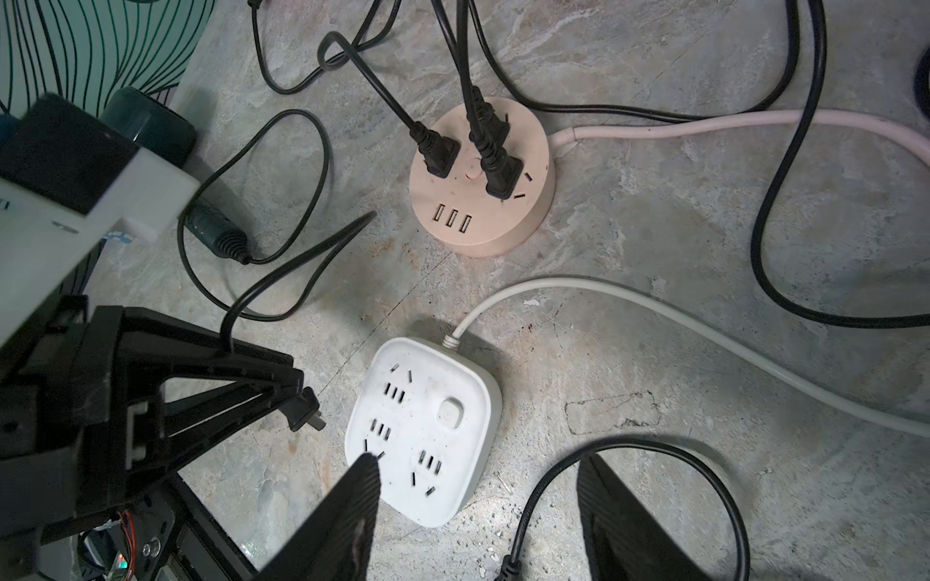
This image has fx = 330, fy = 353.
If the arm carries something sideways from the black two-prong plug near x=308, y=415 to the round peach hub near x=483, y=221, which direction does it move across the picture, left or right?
right
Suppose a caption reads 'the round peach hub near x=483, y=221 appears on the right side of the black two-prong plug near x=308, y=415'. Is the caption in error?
no
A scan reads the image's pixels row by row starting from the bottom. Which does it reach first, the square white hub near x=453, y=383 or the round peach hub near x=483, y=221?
the square white hub
